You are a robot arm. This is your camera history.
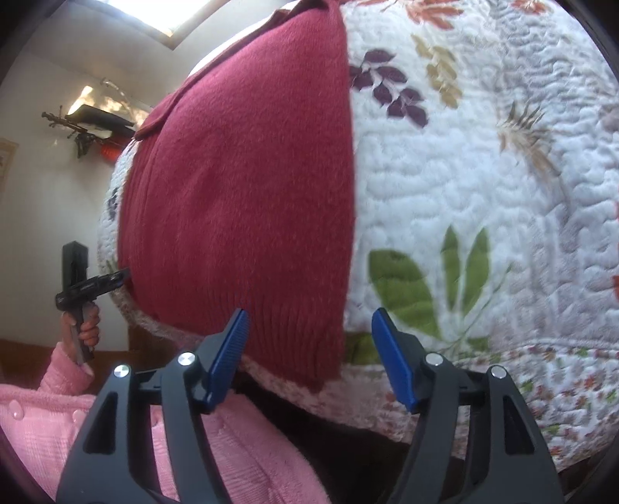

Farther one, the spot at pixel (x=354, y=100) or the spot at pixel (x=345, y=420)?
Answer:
The spot at pixel (x=345, y=420)
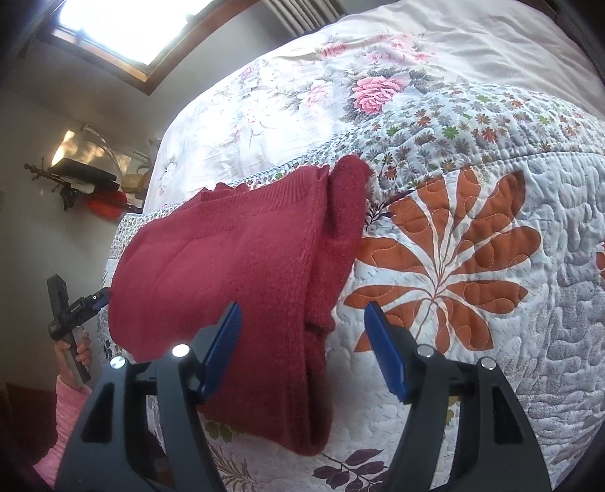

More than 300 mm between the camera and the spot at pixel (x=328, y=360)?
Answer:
No
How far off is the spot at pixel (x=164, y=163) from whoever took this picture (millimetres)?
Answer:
1009 mm
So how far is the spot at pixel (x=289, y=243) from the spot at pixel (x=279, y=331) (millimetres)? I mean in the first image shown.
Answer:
57 mm
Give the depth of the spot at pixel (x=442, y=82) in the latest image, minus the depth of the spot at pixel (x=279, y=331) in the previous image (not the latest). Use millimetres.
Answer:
157 mm
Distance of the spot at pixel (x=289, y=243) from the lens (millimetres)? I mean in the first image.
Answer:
145 mm
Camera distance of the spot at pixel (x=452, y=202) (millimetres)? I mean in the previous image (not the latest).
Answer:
134 mm
